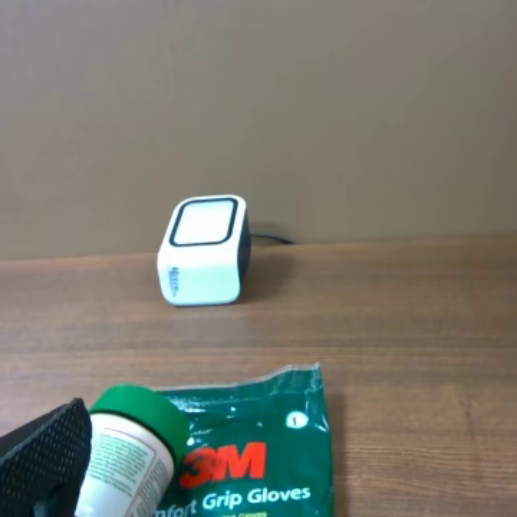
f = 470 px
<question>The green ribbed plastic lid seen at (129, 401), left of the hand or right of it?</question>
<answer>left</answer>
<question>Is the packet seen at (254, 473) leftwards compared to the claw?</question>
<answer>yes</answer>
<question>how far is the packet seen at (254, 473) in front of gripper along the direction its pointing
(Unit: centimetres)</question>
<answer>roughly 14 centimetres</answer>
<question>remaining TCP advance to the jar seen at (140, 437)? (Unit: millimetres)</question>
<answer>roughly 126 millimetres</answer>
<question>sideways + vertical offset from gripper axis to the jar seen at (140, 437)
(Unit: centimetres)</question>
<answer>left 10 centimetres; down 13 centimetres</answer>
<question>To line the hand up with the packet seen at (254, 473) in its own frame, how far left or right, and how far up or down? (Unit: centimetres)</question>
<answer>left 4 centimetres; down 17 centimetres</answer>
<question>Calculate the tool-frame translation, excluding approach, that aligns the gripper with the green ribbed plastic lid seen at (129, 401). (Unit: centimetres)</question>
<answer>left 11 centimetres; down 12 centimetres</answer>
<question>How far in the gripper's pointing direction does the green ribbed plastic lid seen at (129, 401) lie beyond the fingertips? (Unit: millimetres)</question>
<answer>roughly 146 millimetres</answer>
